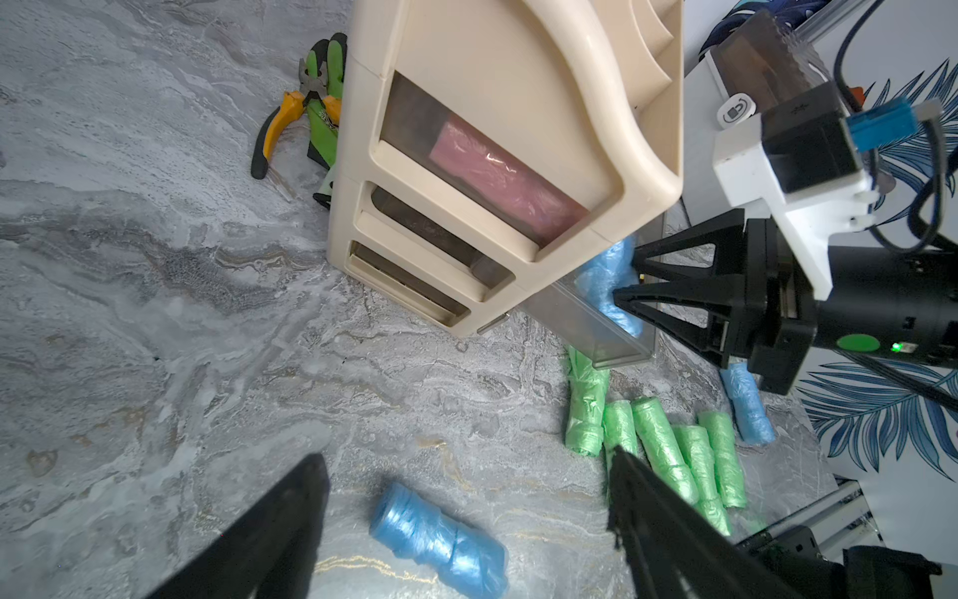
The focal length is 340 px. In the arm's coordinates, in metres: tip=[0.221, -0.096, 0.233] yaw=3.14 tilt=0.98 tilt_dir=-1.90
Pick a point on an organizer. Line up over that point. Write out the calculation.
Organizer: pixel (510, 150)
Where the gripper would land: (358, 458)
Offset right in the image ≈ 0.024 m
Offset up in the image ≈ 0.129 m
Image right, in the arm's axes = (cos(yaw), sin(yaw)) = (cos(3.14), sin(3.14)) = (-1.000, 0.002)
Image up, in the arm's axes = (-sin(yaw), cos(yaw)) = (-0.002, -1.000)
Move = offset right × image right + offset up × image up = 0.024 × (-1.000, 0.002) + 0.129 × (-0.002, -1.000) = (-0.024, -0.129) m
New position = tip + move = (0.221, -0.096) + (-0.024, -0.129) = (0.197, -0.225) m
Distance to move = √((-0.024)² + (-0.129)²) = 0.131 m
Lined up before moving (within 0.02 m)? 0.131 ≥ 0.02, so no
